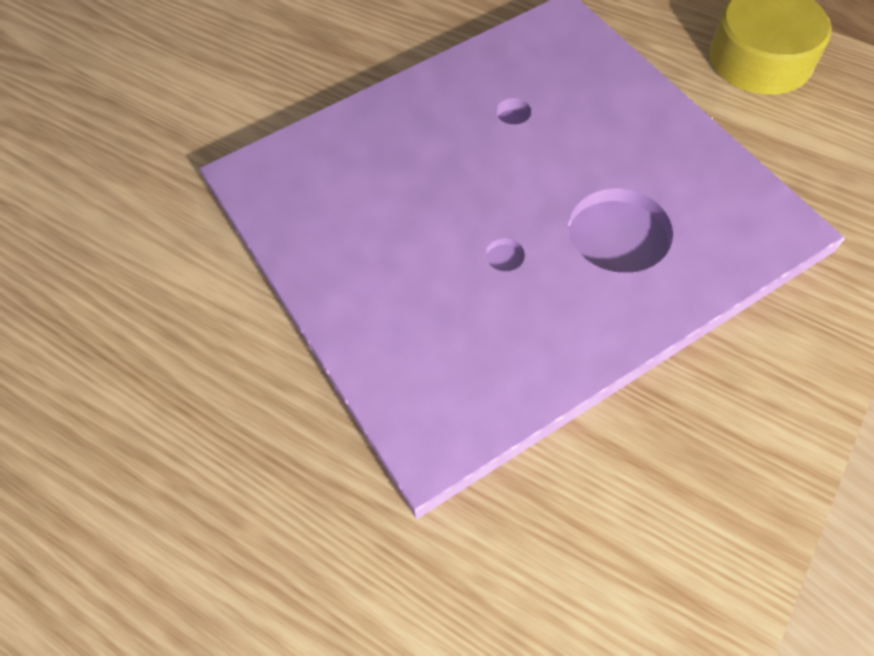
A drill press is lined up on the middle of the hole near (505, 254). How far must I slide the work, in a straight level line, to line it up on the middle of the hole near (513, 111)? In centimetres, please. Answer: 6.7 cm
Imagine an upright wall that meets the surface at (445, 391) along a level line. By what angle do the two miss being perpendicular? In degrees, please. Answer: 0 degrees
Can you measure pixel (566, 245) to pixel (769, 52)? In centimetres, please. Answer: 11.4 cm
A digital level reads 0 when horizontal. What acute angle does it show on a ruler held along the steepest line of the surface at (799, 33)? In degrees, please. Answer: 0 degrees
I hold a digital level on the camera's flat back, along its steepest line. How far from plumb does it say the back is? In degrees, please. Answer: 62 degrees
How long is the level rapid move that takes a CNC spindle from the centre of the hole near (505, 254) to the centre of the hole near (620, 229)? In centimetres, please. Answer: 4.2 cm
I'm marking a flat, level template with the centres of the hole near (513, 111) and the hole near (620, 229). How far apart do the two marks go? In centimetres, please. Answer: 6.7 cm
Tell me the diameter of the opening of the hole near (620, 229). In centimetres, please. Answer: 3.6 cm
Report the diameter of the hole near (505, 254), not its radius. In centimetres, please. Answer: 1.4 cm
